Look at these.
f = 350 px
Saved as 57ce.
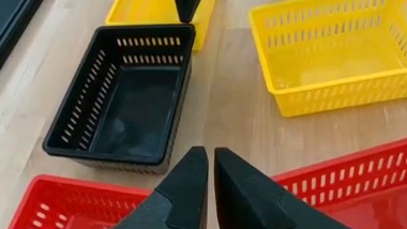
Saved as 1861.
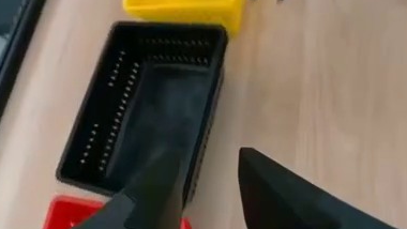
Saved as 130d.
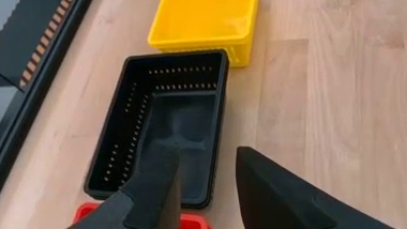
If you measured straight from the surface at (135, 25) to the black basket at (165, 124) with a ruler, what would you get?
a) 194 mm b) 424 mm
a

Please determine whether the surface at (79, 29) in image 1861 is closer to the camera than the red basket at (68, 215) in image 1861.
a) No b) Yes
a

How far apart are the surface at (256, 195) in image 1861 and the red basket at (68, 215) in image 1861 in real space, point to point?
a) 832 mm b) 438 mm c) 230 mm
c

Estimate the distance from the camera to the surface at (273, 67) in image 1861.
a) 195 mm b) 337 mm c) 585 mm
b

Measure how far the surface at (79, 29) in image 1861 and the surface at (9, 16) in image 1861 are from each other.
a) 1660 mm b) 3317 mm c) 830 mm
a

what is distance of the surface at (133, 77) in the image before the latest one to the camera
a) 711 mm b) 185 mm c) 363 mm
c

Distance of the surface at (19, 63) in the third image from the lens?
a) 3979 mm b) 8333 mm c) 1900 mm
c

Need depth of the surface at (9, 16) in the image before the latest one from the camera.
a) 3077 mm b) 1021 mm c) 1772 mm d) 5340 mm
c

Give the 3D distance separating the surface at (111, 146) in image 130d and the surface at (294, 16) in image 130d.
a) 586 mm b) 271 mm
b

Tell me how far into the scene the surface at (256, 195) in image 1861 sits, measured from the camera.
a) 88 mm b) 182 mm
a

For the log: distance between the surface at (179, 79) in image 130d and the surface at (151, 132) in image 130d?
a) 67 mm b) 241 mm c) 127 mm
a

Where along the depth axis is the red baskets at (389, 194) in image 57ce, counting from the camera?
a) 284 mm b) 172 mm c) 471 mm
a

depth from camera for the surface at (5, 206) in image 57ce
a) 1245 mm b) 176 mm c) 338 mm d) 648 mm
c

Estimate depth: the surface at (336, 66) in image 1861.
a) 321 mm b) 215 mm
a

